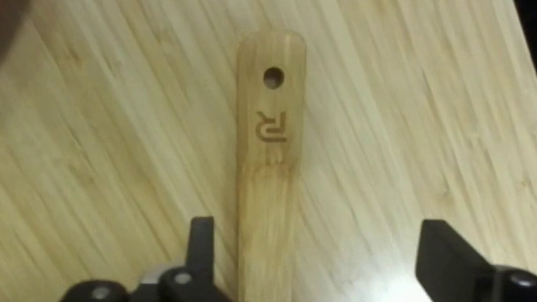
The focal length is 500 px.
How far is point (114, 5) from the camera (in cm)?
18.4
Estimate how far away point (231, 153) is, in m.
0.202
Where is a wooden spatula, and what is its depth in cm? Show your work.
Location: (271, 66)
Edge pixels: (237, 181), (298, 181)
Size in the image = 298 - 237 = 61 px
Physical size ≈ 2.4 cm
Distance = focal length · physical size / size in the image = 500 · 2.4 / 61 = 19.7 cm
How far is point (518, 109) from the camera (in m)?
0.212
